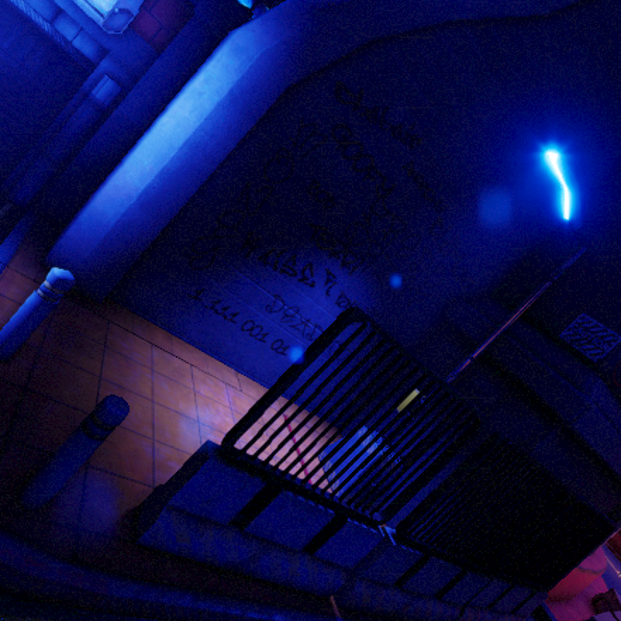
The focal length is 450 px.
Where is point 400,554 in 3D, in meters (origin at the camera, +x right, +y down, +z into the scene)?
(1.10, 2.93, 5.32)

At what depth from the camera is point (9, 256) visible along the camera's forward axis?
627 centimetres

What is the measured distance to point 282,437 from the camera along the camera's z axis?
7768 mm

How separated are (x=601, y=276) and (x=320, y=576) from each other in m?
7.04

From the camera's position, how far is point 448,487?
5108 mm

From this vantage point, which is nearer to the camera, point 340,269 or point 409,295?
point 340,269

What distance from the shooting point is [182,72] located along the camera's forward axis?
7.53 metres

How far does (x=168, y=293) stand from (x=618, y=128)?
9157 millimetres

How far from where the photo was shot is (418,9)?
622 cm

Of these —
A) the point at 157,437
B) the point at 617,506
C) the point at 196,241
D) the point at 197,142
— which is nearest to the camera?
the point at 157,437

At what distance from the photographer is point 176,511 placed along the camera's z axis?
4.14m

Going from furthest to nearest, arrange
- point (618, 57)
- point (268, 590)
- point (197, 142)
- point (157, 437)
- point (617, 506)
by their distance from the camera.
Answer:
point (617, 506) > point (618, 57) > point (197, 142) > point (157, 437) > point (268, 590)

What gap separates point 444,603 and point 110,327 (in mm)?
6174

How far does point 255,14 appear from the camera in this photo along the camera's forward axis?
8229mm

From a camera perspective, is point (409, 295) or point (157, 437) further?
point (409, 295)

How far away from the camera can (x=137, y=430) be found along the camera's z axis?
5.31m

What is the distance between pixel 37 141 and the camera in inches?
324

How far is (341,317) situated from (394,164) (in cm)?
464

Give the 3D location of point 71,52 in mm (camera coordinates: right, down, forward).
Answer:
(-3798, -4148, 7690)

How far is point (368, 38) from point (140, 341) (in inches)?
213

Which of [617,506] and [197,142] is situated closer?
[197,142]

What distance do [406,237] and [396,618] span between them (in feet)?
19.7

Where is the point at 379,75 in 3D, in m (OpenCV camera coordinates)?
(1.08, -3.59, 6.81)
